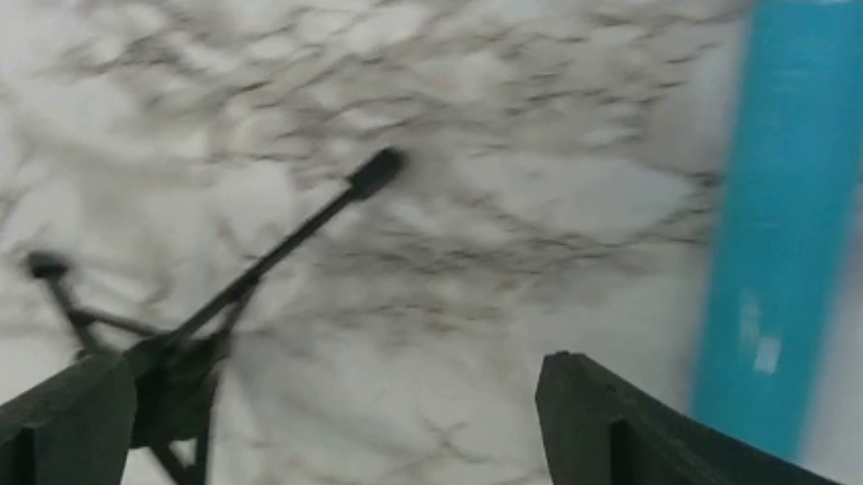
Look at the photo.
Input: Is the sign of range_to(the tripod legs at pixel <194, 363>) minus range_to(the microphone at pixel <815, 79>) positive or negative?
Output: positive
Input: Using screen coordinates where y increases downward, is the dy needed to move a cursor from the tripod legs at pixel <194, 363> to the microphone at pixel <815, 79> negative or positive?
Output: negative
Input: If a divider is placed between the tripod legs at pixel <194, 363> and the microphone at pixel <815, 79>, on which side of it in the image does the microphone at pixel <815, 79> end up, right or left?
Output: right
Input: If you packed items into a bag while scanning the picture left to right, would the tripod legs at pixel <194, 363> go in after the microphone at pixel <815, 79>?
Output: no
